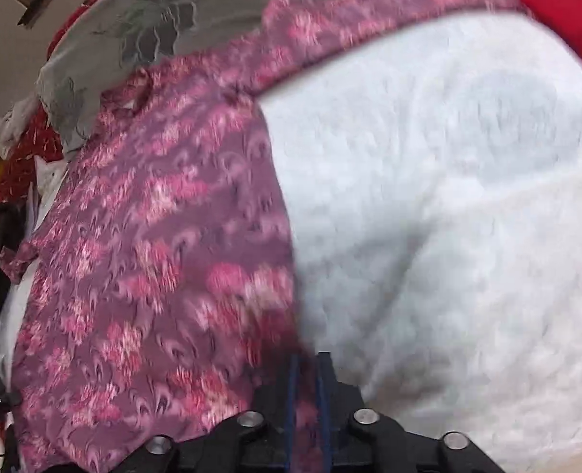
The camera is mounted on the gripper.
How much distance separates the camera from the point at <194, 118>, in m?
0.269
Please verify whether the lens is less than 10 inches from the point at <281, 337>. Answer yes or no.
Yes.
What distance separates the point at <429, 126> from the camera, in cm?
15.7
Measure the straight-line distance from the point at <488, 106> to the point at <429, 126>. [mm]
47
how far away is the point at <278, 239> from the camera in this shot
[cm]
17.1
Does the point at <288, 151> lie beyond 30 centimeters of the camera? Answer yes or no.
No.
